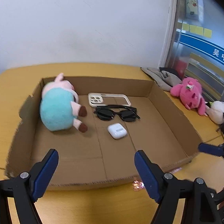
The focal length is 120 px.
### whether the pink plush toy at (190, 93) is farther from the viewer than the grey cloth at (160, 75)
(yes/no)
No

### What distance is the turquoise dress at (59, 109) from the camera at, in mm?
251 mm

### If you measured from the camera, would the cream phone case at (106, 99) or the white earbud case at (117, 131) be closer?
The white earbud case

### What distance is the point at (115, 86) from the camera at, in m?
0.471 m

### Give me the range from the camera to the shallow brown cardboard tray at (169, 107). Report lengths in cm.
38.3 cm

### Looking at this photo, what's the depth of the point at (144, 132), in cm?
34.9 cm

